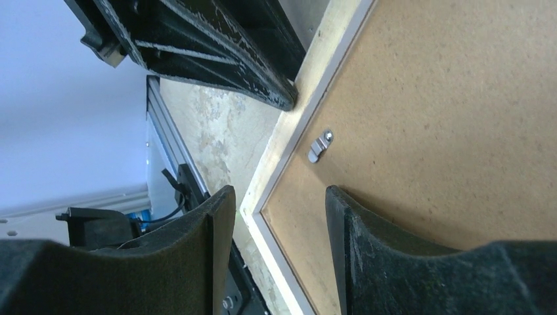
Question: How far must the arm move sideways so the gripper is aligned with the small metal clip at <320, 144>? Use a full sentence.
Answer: The side offset from the fingertips to the small metal clip at <320, 144> works out to 0.021 meters right.

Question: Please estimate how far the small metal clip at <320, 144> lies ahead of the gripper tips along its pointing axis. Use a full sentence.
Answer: The approach-axis offset between the TCP and the small metal clip at <320, 144> is 0.022 meters.

